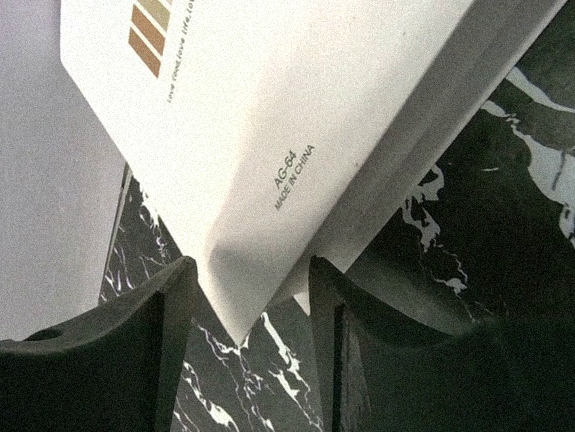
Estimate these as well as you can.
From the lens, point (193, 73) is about 14.3 cm away.
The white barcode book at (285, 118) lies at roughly 11.4 cm from the camera.
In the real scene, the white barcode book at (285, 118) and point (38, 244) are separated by 32.0 cm, point to point.
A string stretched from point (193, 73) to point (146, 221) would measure 17.1 cm.
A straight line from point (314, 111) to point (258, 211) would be 4.0 cm long.
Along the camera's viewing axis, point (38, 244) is 33.7 cm out.
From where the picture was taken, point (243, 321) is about 14.9 cm away.
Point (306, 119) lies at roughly 10.8 cm from the camera.
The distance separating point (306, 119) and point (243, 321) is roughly 8.2 cm.
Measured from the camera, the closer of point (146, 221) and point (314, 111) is point (314, 111).
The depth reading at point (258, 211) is 13.0 cm.
